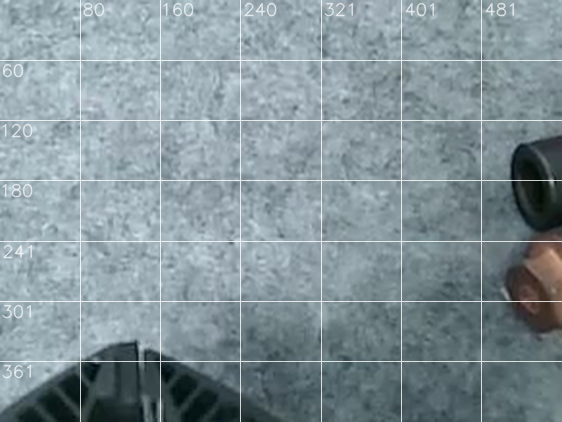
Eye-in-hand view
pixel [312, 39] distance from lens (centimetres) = 20
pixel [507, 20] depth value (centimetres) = 21
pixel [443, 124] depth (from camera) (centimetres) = 20
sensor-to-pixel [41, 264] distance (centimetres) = 18
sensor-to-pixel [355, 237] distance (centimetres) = 18
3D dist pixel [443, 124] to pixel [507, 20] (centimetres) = 3
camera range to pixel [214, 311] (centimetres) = 18
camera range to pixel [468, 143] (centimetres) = 19
